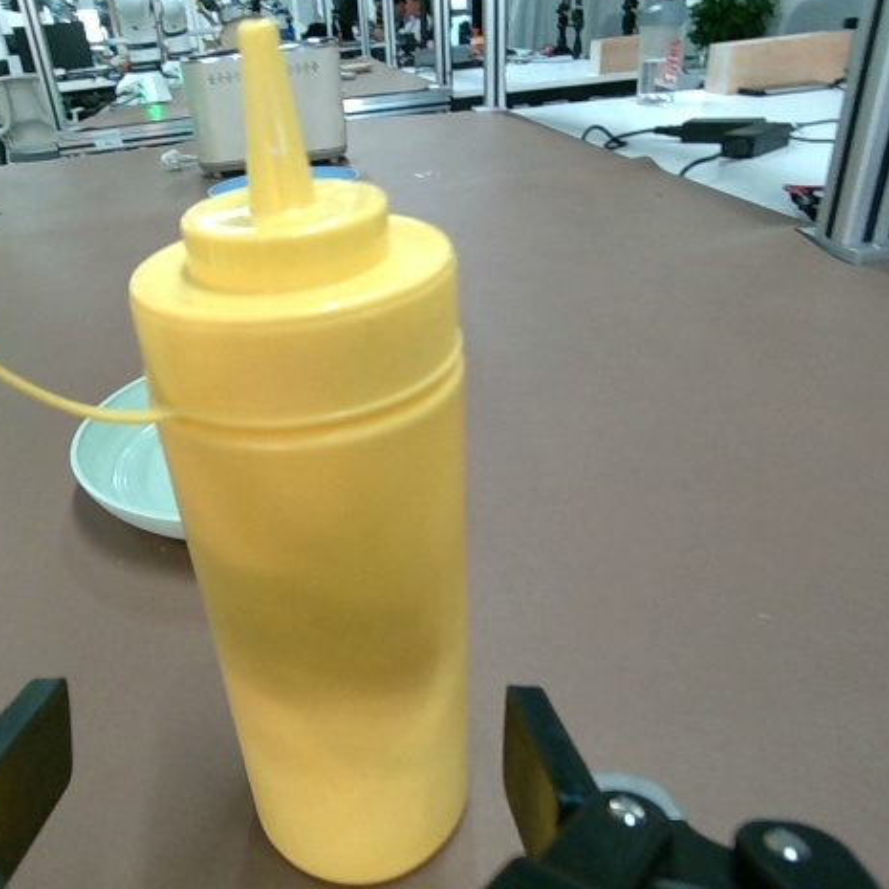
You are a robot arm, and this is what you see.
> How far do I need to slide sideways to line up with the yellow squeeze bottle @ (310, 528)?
Right 0.5 cm
